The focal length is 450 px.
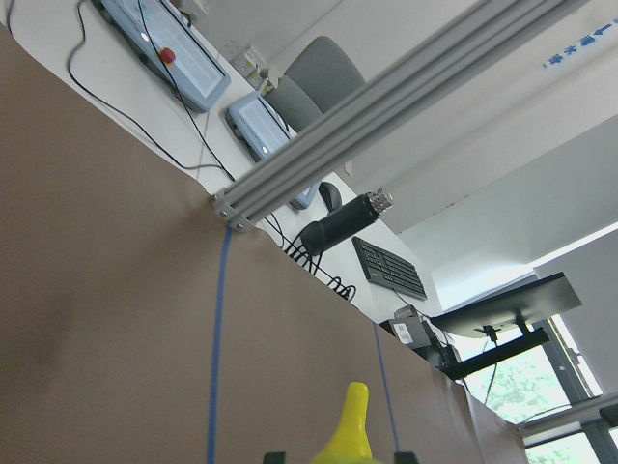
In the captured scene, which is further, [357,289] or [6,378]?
[357,289]

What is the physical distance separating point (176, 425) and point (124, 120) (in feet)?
1.667

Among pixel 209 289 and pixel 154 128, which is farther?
pixel 154 128

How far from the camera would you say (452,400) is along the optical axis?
950 millimetres

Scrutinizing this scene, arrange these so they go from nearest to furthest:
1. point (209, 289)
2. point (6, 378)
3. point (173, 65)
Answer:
point (6, 378)
point (209, 289)
point (173, 65)

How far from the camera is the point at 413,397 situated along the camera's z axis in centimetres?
82.4

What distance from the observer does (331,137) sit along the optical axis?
54.5cm

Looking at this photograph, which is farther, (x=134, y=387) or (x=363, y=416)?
(x=134, y=387)

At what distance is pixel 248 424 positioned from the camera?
1.619 feet

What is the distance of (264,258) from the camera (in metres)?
0.696

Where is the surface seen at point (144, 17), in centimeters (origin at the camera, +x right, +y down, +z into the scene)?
(-33.0, -43.2, 89.6)

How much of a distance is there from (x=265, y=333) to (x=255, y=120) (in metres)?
0.595

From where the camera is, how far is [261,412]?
0.517 m

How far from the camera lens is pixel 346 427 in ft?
0.584

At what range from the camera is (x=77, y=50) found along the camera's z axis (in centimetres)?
74.5

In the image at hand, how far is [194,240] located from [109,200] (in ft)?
0.393

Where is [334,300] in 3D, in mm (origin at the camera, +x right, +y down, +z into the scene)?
(46, 120, 808)

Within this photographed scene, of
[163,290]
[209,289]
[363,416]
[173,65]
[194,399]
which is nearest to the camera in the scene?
[363,416]

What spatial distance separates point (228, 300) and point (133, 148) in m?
0.239

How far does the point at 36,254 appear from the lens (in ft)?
1.353

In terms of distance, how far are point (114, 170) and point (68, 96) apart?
11.2cm

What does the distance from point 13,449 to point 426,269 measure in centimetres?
153.6

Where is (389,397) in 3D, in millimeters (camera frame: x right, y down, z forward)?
(136, 277, 757)
